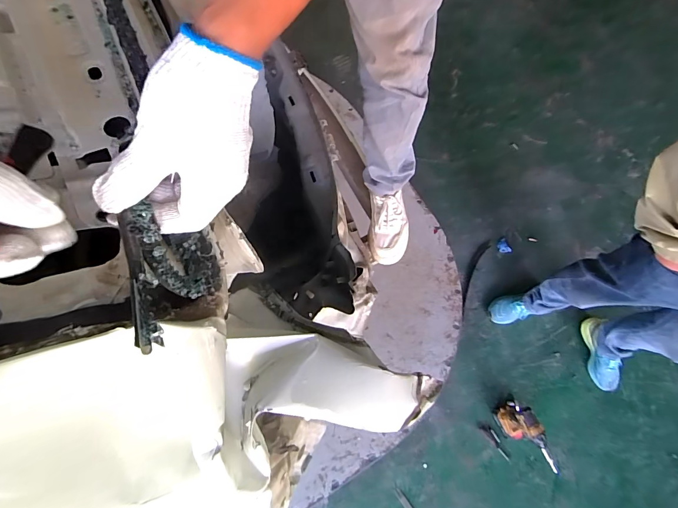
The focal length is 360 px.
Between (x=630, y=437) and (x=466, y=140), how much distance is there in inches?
59.26

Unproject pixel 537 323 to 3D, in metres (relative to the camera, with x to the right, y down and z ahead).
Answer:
(0.876, 0.308, 1.591)

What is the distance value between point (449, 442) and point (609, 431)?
0.613 meters

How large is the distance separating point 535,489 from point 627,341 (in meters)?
0.629

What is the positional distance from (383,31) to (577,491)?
1.655 meters

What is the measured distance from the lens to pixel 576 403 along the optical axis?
1454 mm

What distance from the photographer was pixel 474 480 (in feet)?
4.407

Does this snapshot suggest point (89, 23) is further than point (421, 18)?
No

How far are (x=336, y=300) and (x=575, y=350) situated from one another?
1453 mm

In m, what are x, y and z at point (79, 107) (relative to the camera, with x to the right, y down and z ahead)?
(-0.260, -0.147, 0.362)

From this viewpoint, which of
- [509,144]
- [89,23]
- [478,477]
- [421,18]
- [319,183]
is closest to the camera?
[89,23]

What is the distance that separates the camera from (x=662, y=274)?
0.772m

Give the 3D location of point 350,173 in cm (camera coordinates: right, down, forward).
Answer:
(3.4, -23.9, 107.1)

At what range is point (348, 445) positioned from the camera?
1215 mm

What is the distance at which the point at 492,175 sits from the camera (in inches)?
71.60

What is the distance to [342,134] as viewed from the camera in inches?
42.73

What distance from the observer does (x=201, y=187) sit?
0.257 meters

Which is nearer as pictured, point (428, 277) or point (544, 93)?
point (428, 277)

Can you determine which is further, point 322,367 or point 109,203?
point 322,367

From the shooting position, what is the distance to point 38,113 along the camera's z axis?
35.2 cm

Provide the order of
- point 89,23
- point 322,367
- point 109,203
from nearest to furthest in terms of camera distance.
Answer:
point 109,203, point 322,367, point 89,23

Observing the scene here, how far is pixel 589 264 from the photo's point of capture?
1116 millimetres

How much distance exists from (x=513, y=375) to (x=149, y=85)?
64.95 inches
